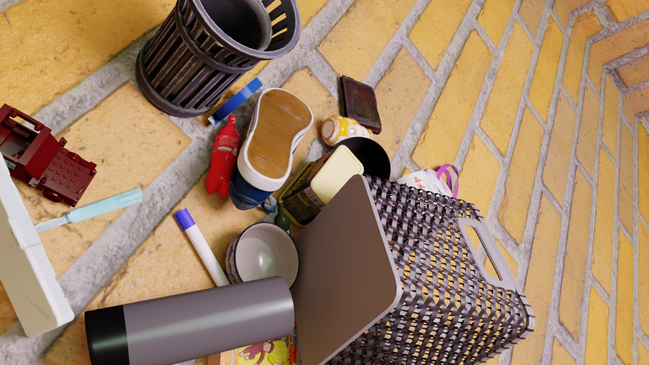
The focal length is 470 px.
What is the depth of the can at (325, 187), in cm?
81.8
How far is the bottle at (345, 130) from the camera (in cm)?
93.2
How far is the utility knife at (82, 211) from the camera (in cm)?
60.1
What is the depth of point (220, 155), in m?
0.728
